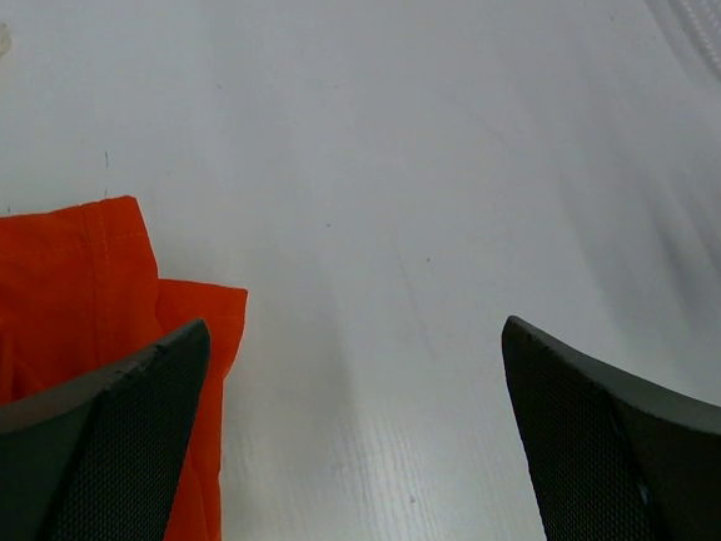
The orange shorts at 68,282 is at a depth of 19.8cm.
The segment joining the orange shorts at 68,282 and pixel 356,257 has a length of 15.6cm.
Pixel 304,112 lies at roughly 33.2cm from the camera.
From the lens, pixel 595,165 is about 40.8cm away.
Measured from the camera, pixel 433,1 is 42.8cm away.
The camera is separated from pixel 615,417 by 8.5cm.
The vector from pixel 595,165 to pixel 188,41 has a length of 32.9cm.
